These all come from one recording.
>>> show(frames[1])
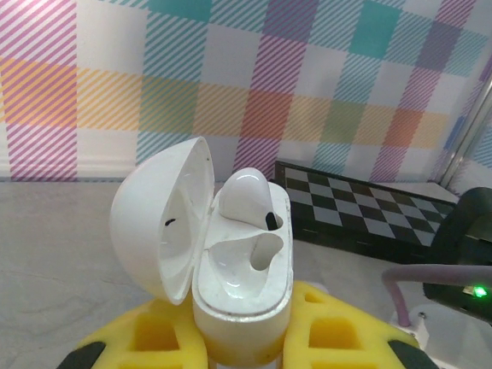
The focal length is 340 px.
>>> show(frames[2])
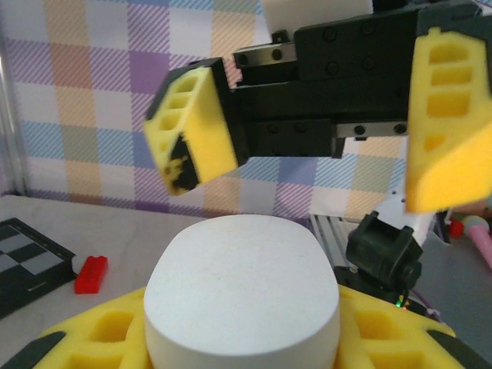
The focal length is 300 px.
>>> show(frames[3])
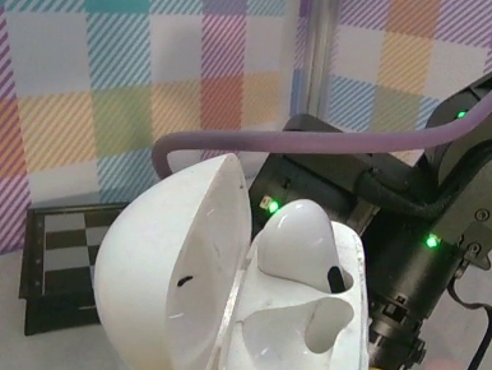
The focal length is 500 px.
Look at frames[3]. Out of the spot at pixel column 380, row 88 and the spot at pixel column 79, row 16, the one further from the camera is the spot at pixel column 380, row 88.
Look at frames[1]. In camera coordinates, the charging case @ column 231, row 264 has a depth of 69 millimetres.
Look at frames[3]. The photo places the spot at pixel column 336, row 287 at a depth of 77 millimetres.
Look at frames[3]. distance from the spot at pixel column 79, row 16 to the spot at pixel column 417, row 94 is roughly 517 millimetres
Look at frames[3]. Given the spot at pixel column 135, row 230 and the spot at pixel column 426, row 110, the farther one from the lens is the spot at pixel column 426, row 110.
